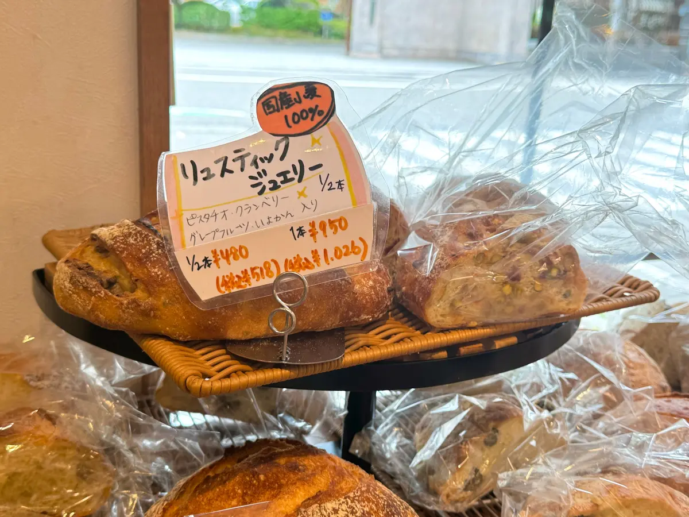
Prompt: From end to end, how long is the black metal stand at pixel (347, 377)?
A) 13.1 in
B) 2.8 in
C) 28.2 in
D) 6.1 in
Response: A

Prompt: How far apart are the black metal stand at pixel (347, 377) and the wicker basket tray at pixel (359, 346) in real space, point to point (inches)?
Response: 0.8 in

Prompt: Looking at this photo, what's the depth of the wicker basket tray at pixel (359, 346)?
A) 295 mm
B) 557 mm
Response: B

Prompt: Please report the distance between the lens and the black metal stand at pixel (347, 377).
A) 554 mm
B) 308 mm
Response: A

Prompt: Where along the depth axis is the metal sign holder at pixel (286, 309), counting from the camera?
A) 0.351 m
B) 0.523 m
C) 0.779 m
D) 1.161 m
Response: B

